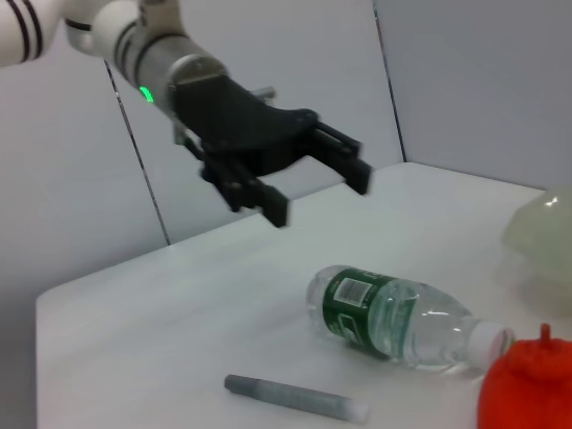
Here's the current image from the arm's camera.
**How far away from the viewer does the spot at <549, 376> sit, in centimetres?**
33.1 cm

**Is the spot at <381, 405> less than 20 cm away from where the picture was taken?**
No

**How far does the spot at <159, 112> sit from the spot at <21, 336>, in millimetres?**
369 mm

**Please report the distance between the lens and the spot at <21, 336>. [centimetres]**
88.5 cm

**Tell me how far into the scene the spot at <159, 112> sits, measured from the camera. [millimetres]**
892 mm

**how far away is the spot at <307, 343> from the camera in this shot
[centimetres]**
55.2 cm

